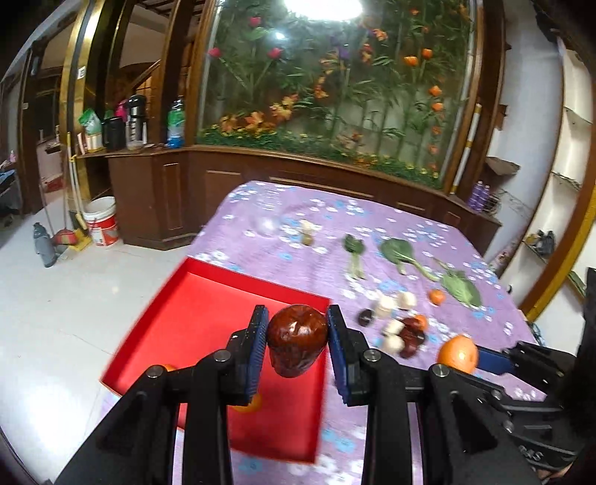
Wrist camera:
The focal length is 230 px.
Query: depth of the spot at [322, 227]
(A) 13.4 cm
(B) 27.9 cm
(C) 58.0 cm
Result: C
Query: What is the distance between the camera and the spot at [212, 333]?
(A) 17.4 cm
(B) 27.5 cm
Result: B
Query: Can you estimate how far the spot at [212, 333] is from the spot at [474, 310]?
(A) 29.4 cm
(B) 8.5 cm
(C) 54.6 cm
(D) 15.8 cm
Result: C
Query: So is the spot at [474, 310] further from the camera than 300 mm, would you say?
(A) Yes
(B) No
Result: A
